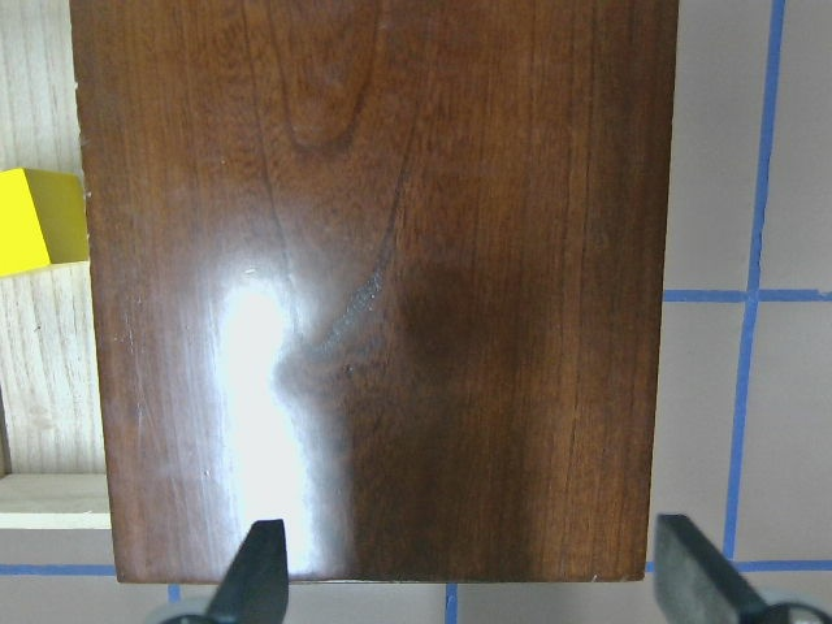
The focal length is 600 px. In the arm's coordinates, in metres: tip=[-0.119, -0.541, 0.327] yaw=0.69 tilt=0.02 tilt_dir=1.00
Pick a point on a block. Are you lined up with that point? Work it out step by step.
Block: pixel (40, 221)
Spot straight below the gripper: (443, 409)
Gap right in the picture ≈ -0.203 m
Gap up in the picture ≈ 0.094 m
Picture right, in the arm's axes = (cos(yaw), sin(yaw)) = (cos(0.69), sin(0.69)) = (0.771, 0.637)
Picture up, in the arm's axes = (-sin(yaw), cos(yaw)) = (-0.637, 0.771)
Move = gap right × picture right + gap up × picture up = -0.203 × (0.771, 0.637) + 0.094 × (-0.637, 0.771) = (-0.216, -0.057) m
Target = tip + move = (-0.119, -0.541) + (-0.216, -0.057) = (-0.335, -0.598) m
Distance to move = √((-0.216)² + (-0.057)²) = 0.223 m
Lined up (within 0.02 m)? 0.223 ≥ 0.02, so no
